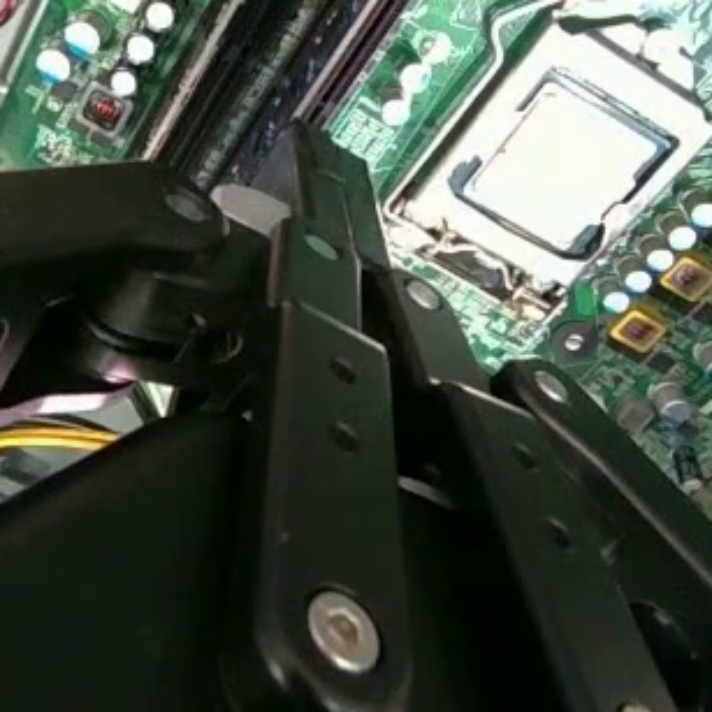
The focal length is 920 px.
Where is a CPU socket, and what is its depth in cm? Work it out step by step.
Location: (557, 151)
Edge pixels: (443, 265), (646, 61)
Size in pixels = sqrt((646 - 443)^2 + (265 - 61)^2) = 288 px
True size: about 6.6 cm
Depth = focal length * true size / size in pixels = 920 * 6.6 / 288 = 21.1 cm
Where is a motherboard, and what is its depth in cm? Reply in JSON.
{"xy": [634, 19], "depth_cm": 19.4}
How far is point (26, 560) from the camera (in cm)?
6.6
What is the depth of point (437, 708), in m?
0.070
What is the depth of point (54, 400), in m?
0.111
